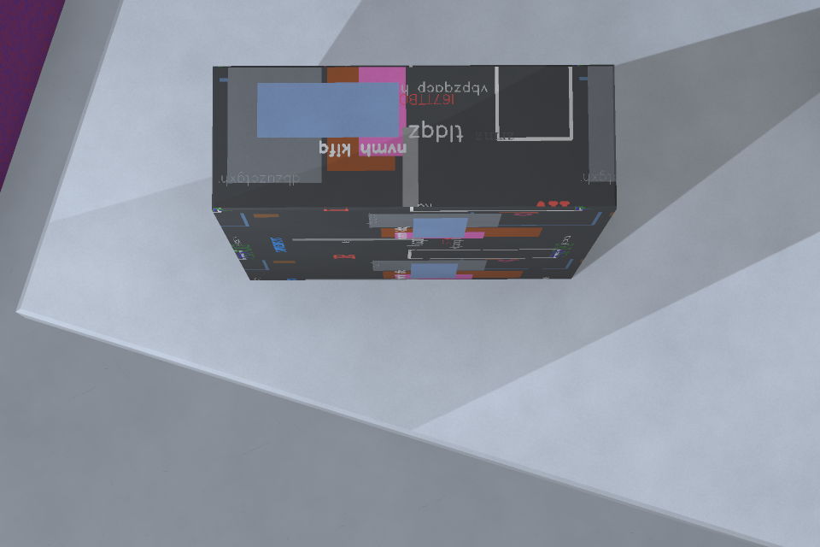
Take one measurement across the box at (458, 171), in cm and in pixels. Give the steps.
Physical size ~ 14.8 cm
Endpoints: (212, 173), (615, 171)
Size in the image = sqrt((615 - 212)**2 + (173 - 171)**2) = 403 px
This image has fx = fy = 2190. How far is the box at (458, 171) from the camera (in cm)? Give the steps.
Depth = focal length * physical size / size in the image = 2190 * 14.8 / 403 = 80.4 cm
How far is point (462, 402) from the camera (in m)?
1.01
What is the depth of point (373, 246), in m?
0.90
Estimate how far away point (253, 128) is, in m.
0.81
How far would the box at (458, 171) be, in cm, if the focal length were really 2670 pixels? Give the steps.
Depth = focal length * physical size / size in the image = 2670 * 14.8 / 403 = 98.1 cm
